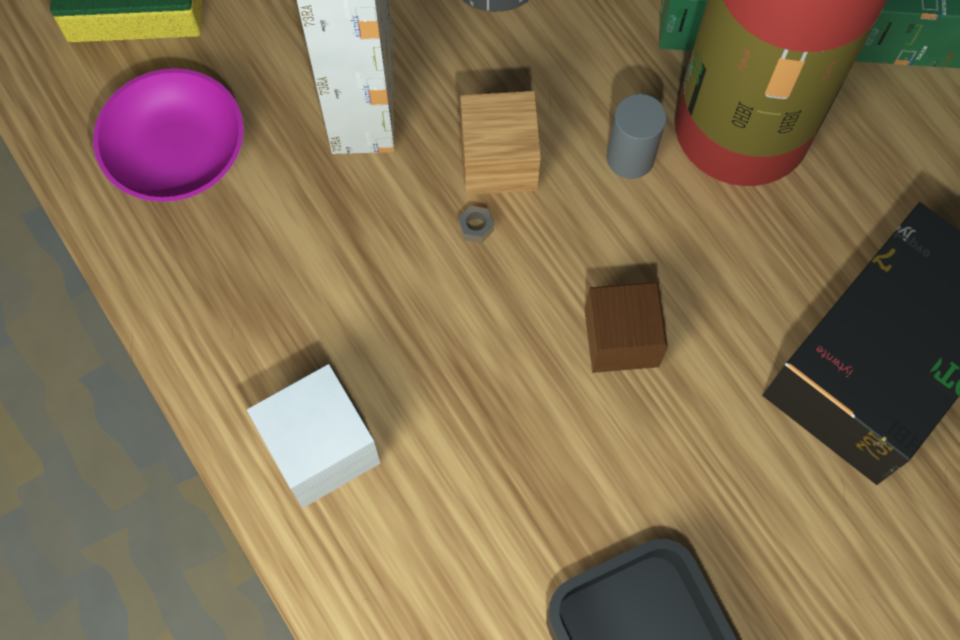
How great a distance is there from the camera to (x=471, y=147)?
0.754 metres

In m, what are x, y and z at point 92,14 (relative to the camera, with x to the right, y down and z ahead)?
(-0.244, -0.192, 0.800)

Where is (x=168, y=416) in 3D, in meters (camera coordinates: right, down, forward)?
(-0.182, 0.056, 0.743)

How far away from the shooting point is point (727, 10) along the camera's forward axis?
25.95 inches

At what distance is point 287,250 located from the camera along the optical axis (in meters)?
0.779

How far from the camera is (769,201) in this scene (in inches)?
31.17

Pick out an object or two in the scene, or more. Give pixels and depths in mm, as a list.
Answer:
- cylinder [635, 136]: 748 mm
- block [500, 142]: 755 mm

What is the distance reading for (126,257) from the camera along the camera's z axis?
2.551ft

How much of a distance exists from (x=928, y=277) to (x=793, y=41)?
16.3 centimetres

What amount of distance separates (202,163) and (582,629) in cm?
36.6

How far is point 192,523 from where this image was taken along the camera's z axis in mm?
1381

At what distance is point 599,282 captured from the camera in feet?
2.535

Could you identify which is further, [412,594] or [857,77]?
[857,77]

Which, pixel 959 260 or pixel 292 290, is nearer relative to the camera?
pixel 959 260

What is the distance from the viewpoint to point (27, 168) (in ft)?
2.618

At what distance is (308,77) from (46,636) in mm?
792

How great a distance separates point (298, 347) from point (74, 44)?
0.854 ft

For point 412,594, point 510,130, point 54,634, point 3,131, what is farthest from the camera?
point 54,634
